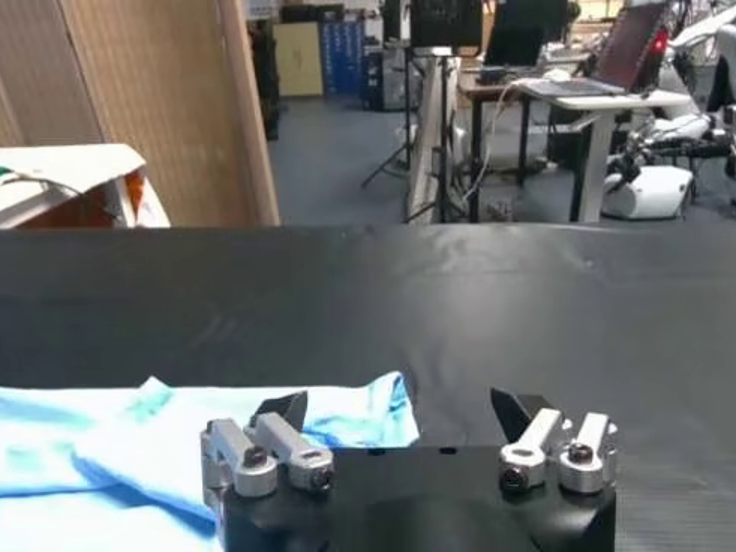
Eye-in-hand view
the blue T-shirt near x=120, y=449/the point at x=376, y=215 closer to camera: the blue T-shirt near x=120, y=449
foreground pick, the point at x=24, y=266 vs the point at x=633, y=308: the point at x=633, y=308
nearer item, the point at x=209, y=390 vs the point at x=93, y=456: the point at x=93, y=456
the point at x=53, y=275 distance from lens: 57.3 cm
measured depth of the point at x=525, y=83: 175.2 cm
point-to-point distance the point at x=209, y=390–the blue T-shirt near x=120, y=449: 7.3 cm
